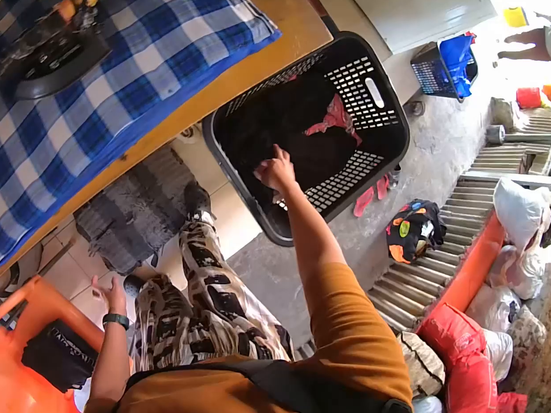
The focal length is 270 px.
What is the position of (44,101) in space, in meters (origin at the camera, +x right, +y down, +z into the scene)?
(-0.387, -0.171, 0.313)

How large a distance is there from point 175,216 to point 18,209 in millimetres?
805

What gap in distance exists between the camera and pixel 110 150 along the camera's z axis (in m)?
0.38

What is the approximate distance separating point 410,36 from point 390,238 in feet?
3.96

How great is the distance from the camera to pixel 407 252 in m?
1.41

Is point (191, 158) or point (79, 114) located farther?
point (191, 158)

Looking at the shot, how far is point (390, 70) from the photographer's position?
4.534 ft

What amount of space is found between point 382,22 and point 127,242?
1795 millimetres

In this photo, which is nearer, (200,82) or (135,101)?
(135,101)

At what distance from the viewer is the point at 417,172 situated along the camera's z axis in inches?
63.00

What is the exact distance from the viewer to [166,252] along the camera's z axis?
1144 millimetres

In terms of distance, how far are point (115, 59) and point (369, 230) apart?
4.874 ft

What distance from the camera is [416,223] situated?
1457 millimetres

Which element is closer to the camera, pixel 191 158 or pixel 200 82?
pixel 200 82

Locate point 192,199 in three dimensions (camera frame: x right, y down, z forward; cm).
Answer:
(-33.9, -2.8, 109.0)

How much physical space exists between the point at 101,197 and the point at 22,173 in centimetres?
74.5

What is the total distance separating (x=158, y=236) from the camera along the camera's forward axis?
3.655 ft

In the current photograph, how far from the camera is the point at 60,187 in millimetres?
360

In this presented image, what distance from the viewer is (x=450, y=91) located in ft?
4.49

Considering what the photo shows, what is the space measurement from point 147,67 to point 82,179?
0.732 feet

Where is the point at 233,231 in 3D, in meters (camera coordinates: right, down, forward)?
(-0.189, 0.114, 1.240)
